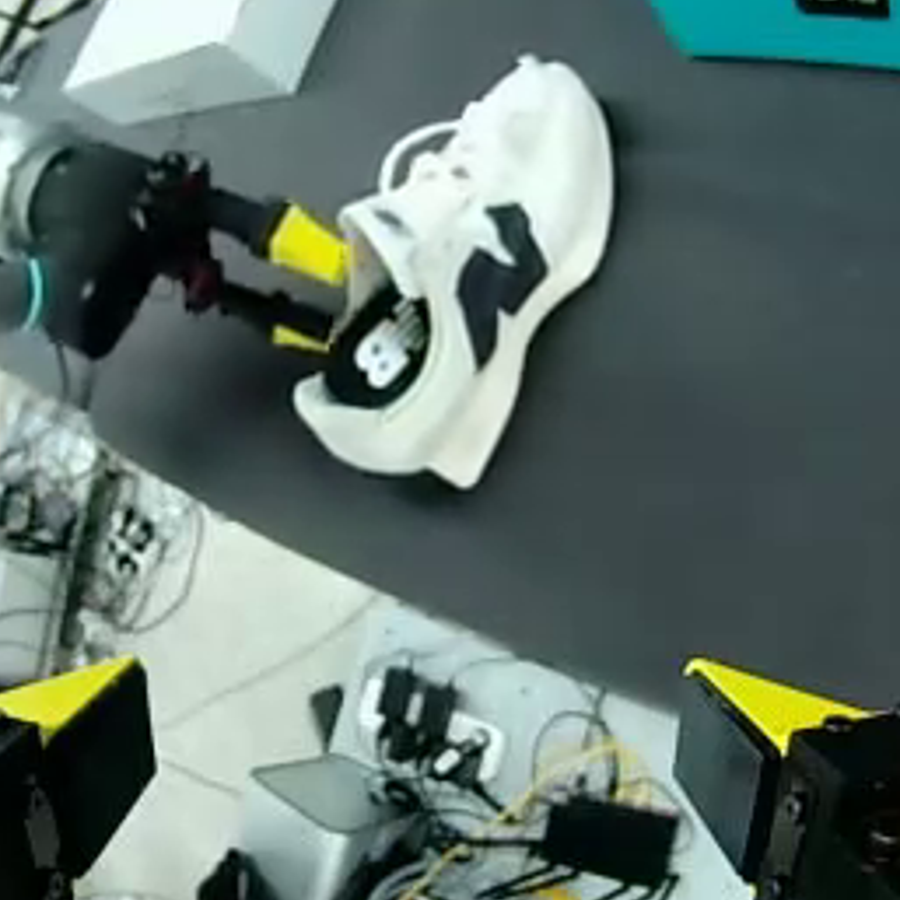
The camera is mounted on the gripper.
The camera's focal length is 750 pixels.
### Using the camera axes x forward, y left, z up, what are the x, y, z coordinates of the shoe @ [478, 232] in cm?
41.4, -3.3, 10.3

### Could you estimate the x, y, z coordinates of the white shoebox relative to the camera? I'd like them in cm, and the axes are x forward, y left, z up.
63.0, 19.8, 38.6

